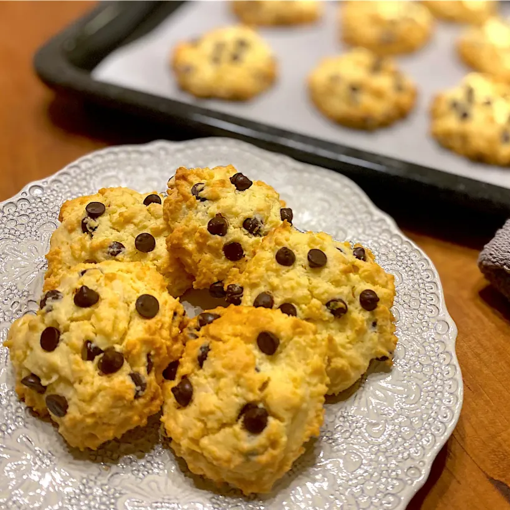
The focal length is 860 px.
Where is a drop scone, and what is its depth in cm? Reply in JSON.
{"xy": [244, 394], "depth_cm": 32.1}
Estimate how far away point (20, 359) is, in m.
0.337
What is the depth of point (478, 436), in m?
0.375
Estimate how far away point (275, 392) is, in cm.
32.1
